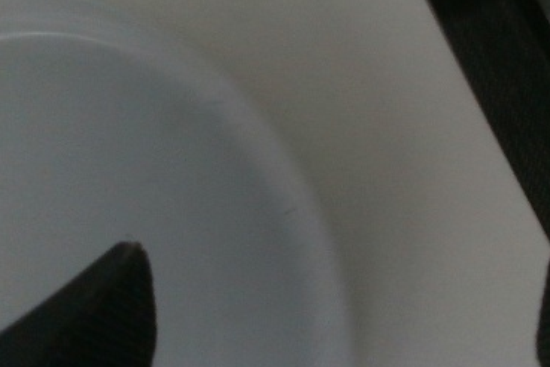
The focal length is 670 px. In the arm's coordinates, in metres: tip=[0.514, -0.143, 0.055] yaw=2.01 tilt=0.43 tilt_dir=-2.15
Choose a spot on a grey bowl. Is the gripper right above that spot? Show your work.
Grey bowl: pixel (54, 194)
Spot straight below the gripper: (383, 244)
Error right in the image: about -0.091 m
Error up in the image: about 0.011 m
Image right, in the arm's axes = (cos(yaw), sin(yaw)) = (cos(2.01), sin(2.01)) = (-0.425, 0.905)
Image up, in the arm's axes = (-sin(yaw), cos(yaw)) = (-0.905, -0.425)
Move = error right * image right + error up * image up = -0.091 * (-0.425, 0.905) + 0.011 * (-0.905, -0.425) = (0.029, -0.087) m
Target = tip + move = (0.514, -0.143) + (0.029, -0.087) = (0.543, -0.230) m
Distance to move = sqrt(0.029^2 + (-0.087)^2) = 0.092 m
Lined up (within 0.02 m)? 0.092 >= 0.02, so no
